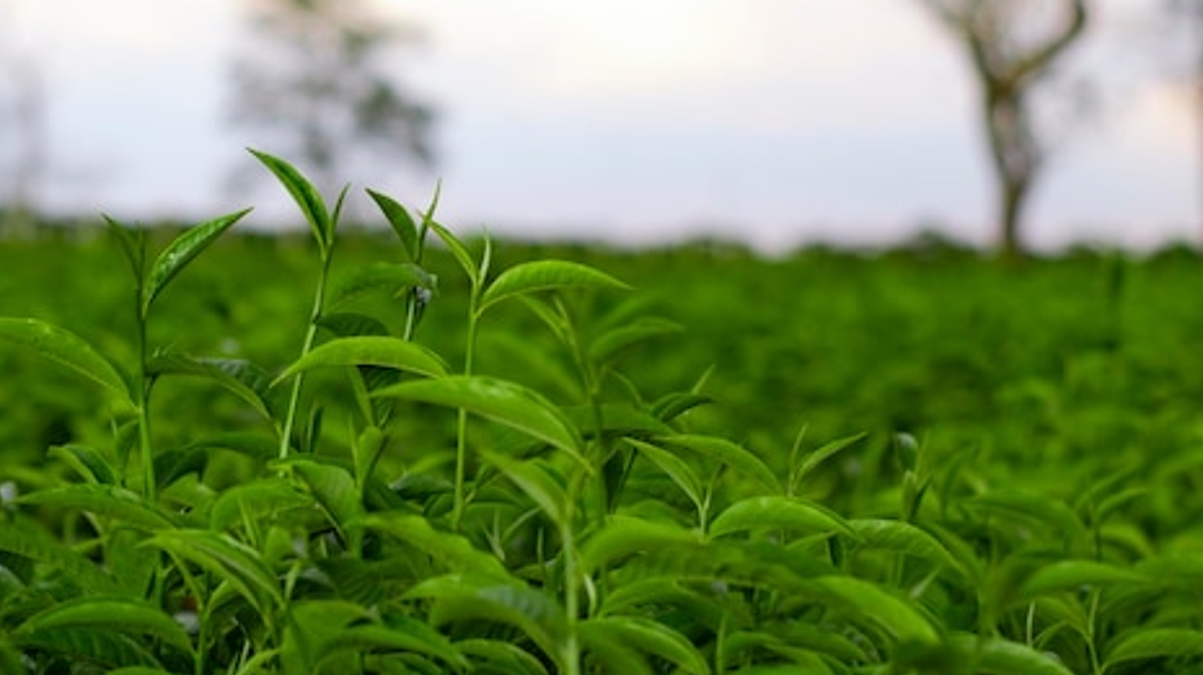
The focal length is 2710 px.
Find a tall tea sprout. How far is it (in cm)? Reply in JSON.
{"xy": [322, 280], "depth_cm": 93.8}
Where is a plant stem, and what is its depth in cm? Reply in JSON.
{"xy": [306, 350], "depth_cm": 93.1}
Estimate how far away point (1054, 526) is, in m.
1.123
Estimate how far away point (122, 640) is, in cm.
90.5
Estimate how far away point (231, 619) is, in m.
0.935
